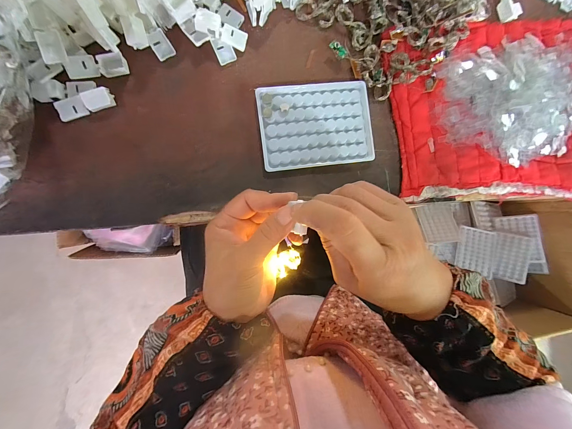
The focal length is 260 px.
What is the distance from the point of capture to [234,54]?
287 millimetres

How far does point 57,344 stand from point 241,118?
1127 mm

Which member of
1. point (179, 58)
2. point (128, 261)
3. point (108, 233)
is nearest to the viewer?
point (179, 58)

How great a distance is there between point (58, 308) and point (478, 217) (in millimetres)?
1407

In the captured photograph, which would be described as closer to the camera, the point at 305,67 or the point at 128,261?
the point at 305,67

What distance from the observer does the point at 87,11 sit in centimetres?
23.0

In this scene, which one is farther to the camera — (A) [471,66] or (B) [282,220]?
(A) [471,66]

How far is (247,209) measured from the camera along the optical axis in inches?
8.67

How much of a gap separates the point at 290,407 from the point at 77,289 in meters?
1.051

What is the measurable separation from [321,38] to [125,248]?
64.4 centimetres

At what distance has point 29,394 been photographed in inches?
35.49

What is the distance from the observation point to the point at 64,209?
0.896 feet

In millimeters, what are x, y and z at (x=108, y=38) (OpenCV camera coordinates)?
(-174, -173, 251)

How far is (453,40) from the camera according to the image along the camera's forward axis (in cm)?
30.1

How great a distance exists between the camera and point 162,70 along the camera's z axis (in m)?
0.281

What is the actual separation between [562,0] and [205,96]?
1.585ft

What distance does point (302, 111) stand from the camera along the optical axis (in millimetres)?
296

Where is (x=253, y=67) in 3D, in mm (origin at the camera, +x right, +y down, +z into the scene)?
(-37, -168, 292)

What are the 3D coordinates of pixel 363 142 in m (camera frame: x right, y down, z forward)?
(0.093, -0.086, 0.306)

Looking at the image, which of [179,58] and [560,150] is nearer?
[179,58]

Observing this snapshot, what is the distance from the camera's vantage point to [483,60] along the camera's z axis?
31.5cm

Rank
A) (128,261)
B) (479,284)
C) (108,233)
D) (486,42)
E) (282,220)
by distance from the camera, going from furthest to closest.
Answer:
(128,261)
(108,233)
(486,42)
(479,284)
(282,220)

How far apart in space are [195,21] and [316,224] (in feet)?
0.852
